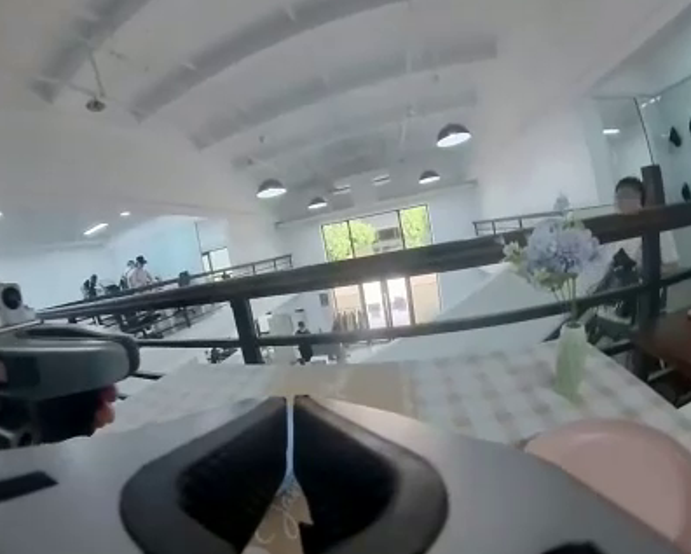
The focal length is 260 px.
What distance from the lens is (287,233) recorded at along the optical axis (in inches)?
269.13

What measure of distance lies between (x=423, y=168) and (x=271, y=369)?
6.61 metres

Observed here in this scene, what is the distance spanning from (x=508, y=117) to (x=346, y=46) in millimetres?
2865

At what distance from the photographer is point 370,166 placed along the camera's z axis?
6286 millimetres

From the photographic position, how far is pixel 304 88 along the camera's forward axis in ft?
12.13

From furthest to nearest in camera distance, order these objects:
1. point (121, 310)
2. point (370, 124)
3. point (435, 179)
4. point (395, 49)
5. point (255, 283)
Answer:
point (435, 179)
point (370, 124)
point (395, 49)
point (121, 310)
point (255, 283)

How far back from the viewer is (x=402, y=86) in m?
3.96

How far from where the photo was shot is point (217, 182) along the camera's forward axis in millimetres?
4783

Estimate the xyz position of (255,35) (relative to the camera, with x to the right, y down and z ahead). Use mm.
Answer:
(-935, -2920, 2373)

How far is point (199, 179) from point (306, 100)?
8.079 ft

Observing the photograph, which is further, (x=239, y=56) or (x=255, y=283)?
(x=239, y=56)

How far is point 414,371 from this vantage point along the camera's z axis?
2.018ft

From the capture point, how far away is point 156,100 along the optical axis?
2.73m

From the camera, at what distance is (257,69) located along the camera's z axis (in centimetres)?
294.5

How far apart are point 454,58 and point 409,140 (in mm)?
2466

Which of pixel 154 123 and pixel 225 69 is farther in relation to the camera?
pixel 154 123

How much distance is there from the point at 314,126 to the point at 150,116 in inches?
117.70

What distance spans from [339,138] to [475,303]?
4371 mm

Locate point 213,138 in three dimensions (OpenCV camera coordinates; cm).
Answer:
(-239.4, -264.0, 420.6)

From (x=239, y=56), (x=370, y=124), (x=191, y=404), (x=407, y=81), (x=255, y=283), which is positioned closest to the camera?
(x=191, y=404)

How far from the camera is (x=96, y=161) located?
2.47 meters

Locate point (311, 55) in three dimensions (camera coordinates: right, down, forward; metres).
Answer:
(-0.332, -3.042, 2.972)

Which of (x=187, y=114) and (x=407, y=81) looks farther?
(x=407, y=81)
